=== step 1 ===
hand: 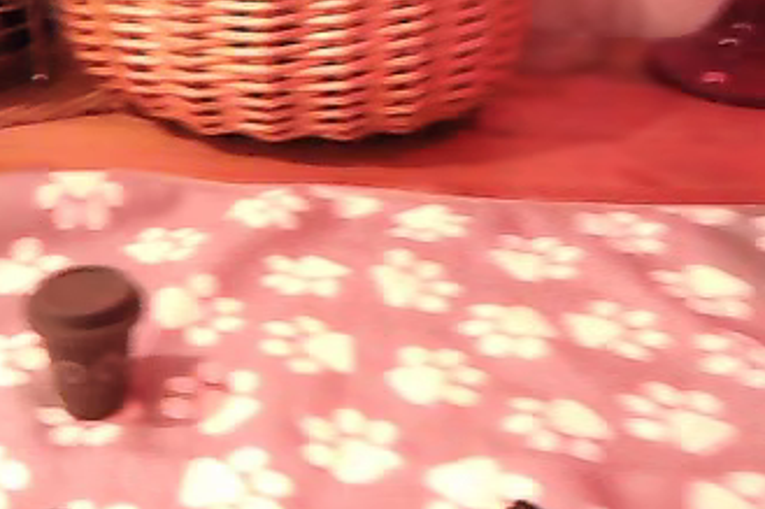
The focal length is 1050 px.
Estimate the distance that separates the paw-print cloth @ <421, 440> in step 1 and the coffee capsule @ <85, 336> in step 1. 107 millimeters
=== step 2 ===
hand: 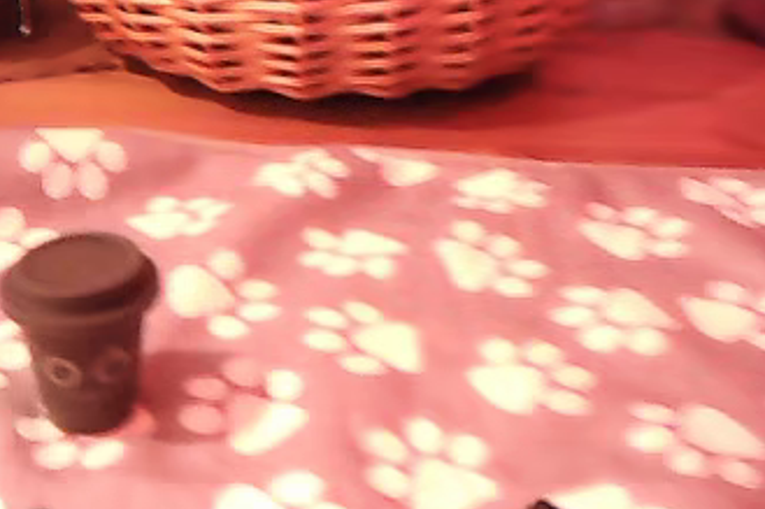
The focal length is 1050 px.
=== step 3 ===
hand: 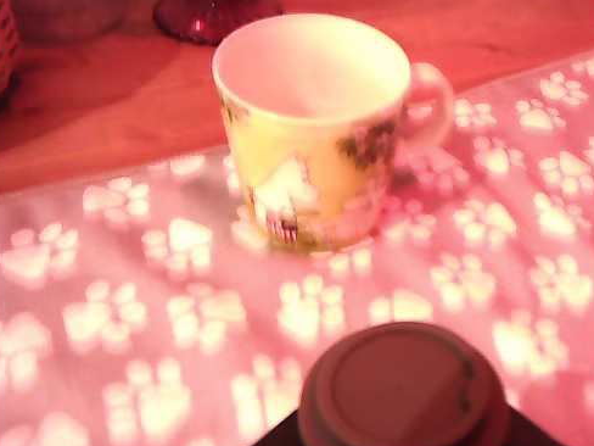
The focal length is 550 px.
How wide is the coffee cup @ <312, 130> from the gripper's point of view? 107 millimeters
